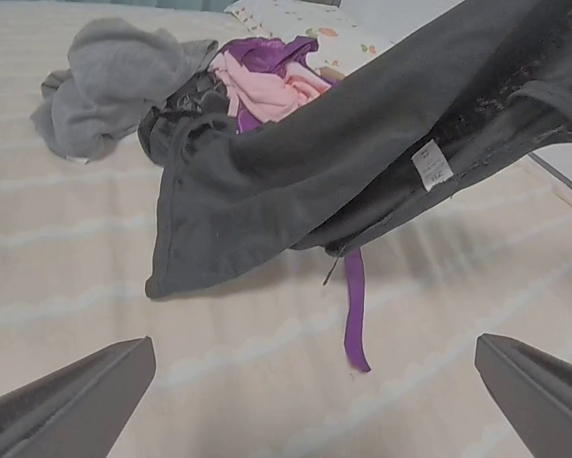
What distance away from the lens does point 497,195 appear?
528mm

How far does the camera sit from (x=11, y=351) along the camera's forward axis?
20.2 cm

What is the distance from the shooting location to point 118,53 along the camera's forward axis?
15.09 inches

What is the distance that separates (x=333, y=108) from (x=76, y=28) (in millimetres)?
828

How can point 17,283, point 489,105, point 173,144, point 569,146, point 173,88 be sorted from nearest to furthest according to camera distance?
point 489,105
point 17,283
point 173,144
point 173,88
point 569,146

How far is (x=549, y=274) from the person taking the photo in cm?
39.5

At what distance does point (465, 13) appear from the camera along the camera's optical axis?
0.14m

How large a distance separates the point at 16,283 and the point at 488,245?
19.96 inches

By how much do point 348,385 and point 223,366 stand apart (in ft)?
0.30

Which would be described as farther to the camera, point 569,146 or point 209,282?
point 569,146

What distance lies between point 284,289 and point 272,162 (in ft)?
0.37

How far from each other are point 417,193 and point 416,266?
17.5 centimetres

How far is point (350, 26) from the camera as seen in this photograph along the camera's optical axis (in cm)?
96.9

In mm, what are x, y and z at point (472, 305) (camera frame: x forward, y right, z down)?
(332, 189, 83)

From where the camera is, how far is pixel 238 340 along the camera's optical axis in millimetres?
260

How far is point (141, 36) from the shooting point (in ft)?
1.32

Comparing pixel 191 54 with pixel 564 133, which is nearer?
pixel 564 133

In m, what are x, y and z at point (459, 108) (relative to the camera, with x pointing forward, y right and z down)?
(0.175, 0.098, -0.066)

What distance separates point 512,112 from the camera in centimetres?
15.0

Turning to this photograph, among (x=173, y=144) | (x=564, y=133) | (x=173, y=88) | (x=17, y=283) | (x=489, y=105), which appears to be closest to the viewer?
(x=564, y=133)

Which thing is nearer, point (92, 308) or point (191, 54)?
point (92, 308)

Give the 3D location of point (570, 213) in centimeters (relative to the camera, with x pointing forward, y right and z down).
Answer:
(54.5, 54.1, -1.2)

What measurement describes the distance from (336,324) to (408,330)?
0.07m
